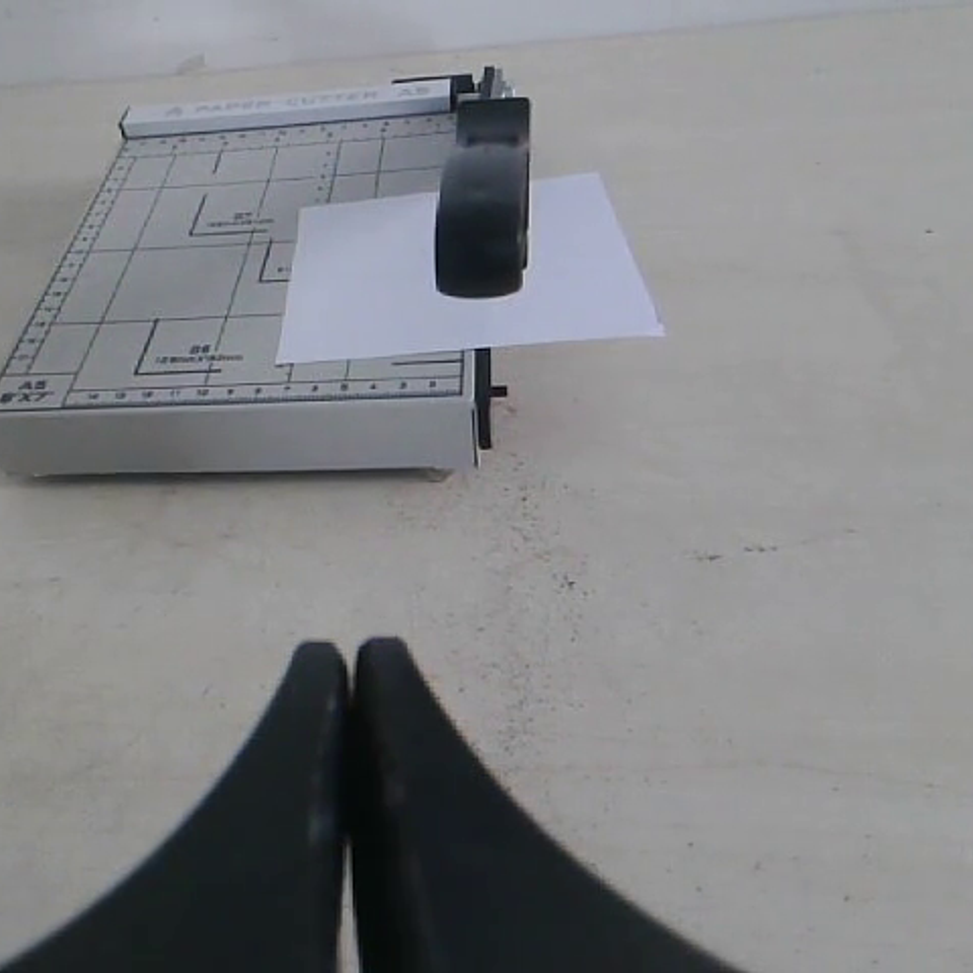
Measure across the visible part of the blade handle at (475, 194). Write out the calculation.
Actual size ≈ 1.8 cm
Edges: (438, 193), (527, 196)
Apparent size = sqrt((527 - 438)^2 + (196 - 193)^2) = 89 px
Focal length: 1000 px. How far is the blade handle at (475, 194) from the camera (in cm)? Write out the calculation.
Distance from the camera = focal length * actual size / apparent size = 1000 * 1.8 / 89 = 20.2 cm
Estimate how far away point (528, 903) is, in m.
0.067
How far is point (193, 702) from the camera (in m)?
0.302
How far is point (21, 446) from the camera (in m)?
0.362
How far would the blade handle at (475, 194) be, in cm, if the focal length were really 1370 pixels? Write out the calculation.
Distance from the camera = focal length * actual size / apparent size = 1370 * 1.8 / 89 = 27.7 cm
